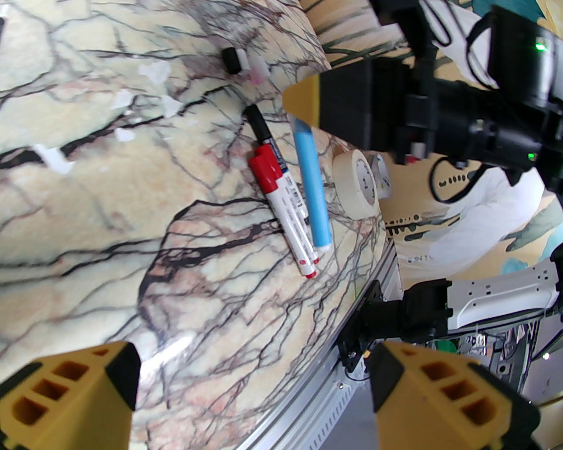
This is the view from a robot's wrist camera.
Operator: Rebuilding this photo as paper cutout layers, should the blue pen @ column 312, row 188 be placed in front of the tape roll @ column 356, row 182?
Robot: yes
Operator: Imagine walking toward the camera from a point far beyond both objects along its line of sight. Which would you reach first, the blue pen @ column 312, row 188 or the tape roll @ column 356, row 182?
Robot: the tape roll
